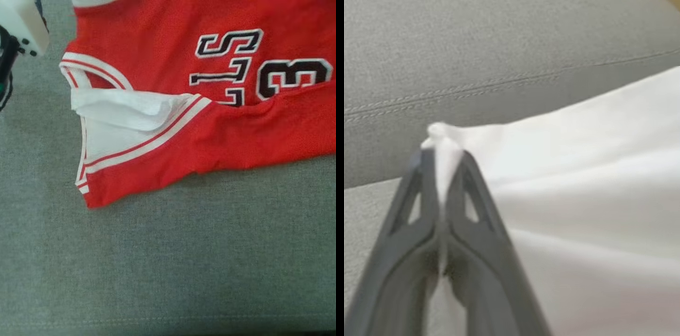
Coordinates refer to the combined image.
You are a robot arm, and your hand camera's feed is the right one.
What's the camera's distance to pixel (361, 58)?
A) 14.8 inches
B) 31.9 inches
A)

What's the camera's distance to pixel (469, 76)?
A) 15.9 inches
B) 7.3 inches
A)

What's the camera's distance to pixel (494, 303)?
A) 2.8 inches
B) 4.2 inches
A)

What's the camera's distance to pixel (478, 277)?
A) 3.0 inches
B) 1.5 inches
A)

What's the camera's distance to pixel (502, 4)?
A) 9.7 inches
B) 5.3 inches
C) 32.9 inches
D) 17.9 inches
D)

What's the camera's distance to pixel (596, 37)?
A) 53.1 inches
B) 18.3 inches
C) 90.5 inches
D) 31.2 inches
B)

